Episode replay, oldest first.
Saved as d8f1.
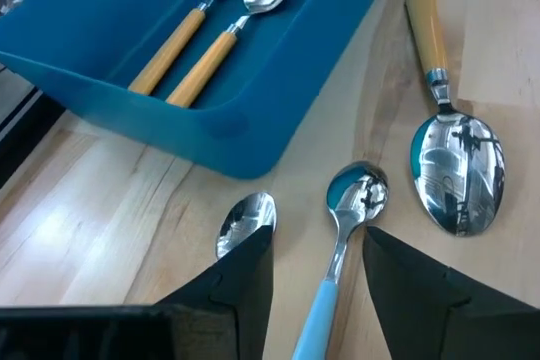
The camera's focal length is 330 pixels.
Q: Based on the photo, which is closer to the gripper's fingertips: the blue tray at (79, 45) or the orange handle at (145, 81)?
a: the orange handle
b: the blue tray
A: a
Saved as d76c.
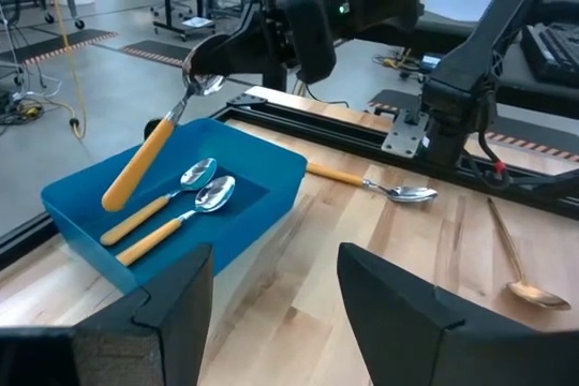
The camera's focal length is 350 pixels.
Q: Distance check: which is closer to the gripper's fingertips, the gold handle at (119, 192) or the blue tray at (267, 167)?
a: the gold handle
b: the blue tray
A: a
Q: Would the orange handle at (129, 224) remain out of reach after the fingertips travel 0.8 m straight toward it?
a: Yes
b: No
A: b
